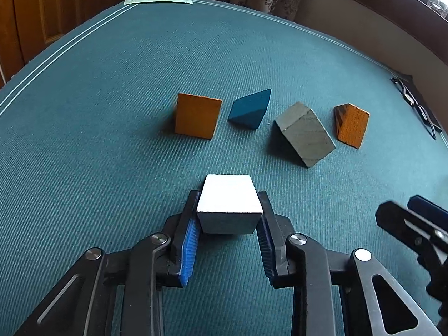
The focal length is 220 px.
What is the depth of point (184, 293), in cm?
9.6
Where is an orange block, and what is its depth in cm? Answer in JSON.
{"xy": [197, 113], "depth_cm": 14.9}
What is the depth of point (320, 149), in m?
0.165
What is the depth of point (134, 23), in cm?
29.0
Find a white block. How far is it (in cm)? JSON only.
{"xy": [229, 207], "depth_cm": 9.8}
